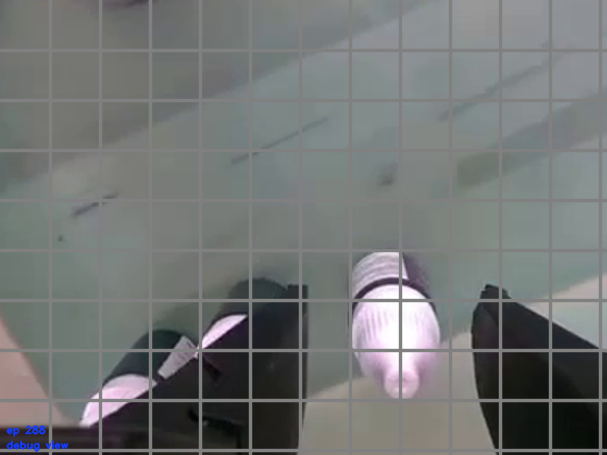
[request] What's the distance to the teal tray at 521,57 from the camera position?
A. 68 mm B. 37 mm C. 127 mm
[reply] C.
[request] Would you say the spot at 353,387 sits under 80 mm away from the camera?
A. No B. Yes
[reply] A.
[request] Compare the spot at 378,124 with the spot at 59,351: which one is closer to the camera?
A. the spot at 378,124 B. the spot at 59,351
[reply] A.
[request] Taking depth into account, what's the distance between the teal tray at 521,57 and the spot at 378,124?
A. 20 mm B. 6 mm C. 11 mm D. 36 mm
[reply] D.
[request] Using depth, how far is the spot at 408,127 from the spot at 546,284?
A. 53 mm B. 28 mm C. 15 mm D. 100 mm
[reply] A.
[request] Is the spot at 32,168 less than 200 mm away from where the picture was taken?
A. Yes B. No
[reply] A.
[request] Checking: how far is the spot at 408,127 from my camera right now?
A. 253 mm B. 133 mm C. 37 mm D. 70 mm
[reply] B.
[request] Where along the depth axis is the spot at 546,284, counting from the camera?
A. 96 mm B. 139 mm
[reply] B.
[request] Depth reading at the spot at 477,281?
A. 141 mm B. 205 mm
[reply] A.
